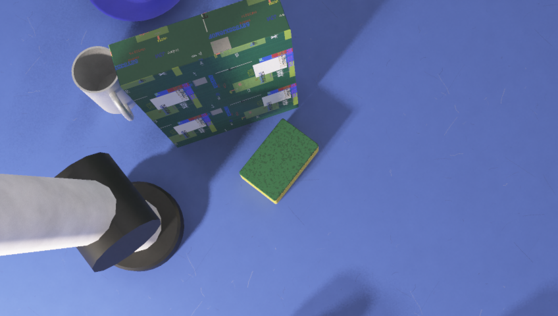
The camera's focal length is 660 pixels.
The box located at (x=211, y=70) is it farther from camera than the sponge located at (x=279, y=160)? Answer yes or no. No.
Who's closer to the camera, the point at (x=90, y=49) or the point at (x=74, y=202)? Of the point at (x=90, y=49) and the point at (x=74, y=202), the lower depth value goes to the point at (x=74, y=202).
Distance between the sponge located at (x=279, y=160) and the box located at (x=211, y=70) please In the real scene, the sponge located at (x=279, y=160) and the box located at (x=211, y=70) are separated by 24.9 cm, point to point.
How long would a straight line from the mug located at (x=99, y=77) to the point at (x=74, y=202) be? The 3D distance between the mug located at (x=99, y=77) and the point at (x=74, y=202) comes to 40.8 cm.
what depth is the mug located at (x=99, y=77) at The camera is separated from the mug located at (x=99, y=77) by 106.0 cm.
does the point at (x=385, y=4) exceed 200 cm in distance from the camera
Answer yes or no. No.
Camera distance of the point at (x=264, y=278)? The distance between the lens and the point at (x=264, y=278) is 99.8 cm.
